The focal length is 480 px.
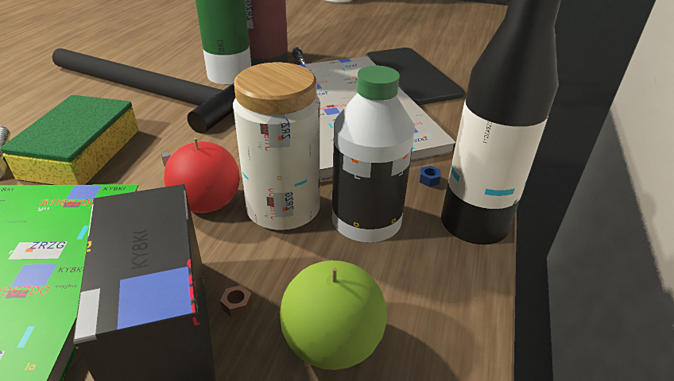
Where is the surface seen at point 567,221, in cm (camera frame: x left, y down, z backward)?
(-55.5, 7.4, -114.8)

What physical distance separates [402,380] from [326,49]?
0.546 meters

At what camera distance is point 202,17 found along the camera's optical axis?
1.903 ft

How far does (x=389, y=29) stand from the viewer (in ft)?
2.632

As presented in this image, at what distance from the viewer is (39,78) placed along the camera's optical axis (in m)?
0.628

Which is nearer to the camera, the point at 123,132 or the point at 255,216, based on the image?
the point at 255,216

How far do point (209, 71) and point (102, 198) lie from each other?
1.153 feet

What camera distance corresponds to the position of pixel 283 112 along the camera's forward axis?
0.336 metres

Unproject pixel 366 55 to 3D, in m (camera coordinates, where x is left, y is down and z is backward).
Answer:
(-0.044, -0.197, -0.695)

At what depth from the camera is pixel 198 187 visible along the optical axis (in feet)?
1.273

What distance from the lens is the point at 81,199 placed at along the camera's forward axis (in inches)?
16.16

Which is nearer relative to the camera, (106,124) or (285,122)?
(285,122)

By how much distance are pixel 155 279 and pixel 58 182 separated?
0.253m

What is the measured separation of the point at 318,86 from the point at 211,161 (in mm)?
245

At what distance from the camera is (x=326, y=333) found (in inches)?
10.68

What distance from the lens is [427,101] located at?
1.948 feet

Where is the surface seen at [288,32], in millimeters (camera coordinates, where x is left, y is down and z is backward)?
(80, -259, -780)

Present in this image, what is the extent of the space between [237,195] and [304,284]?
182 millimetres

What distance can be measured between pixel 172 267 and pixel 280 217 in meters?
0.135

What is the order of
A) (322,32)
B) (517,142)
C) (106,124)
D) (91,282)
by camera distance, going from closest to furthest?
1. (91,282)
2. (517,142)
3. (106,124)
4. (322,32)

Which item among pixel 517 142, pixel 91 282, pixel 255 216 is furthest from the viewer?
pixel 255 216

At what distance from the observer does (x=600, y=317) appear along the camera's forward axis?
808 millimetres

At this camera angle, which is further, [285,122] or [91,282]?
[285,122]
